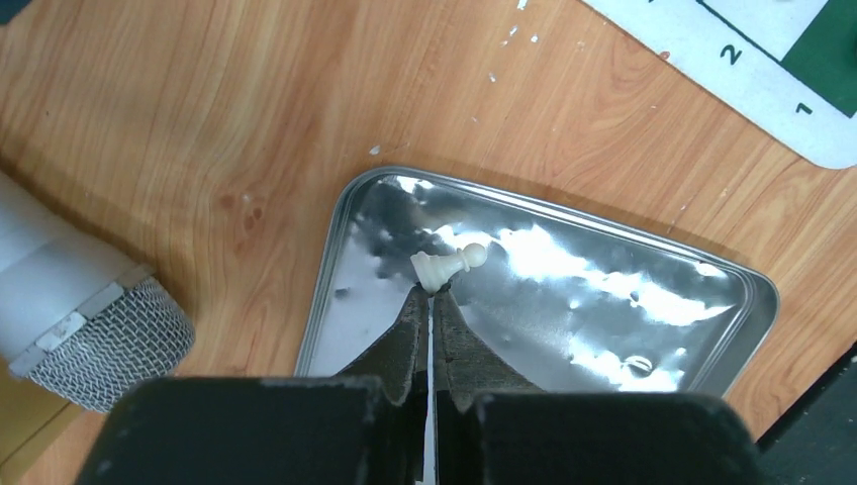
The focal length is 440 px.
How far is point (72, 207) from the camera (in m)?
0.159
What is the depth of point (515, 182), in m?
0.163
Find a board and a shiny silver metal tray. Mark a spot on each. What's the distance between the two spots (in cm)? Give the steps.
Board: pixel (766, 51), depth ~ 14.8 cm
Shiny silver metal tray: pixel (611, 310), depth ~ 18.7 cm
Gap in the image plane ~ 10.2 cm
Depth gap = 18.7 - 14.8 = 3.9 cm
Distance = sqrt(gap in the image plane**2 + depth gap**2) = sqrt(10.2**2 + 3.9**2) = 10.9 cm
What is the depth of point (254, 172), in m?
0.157
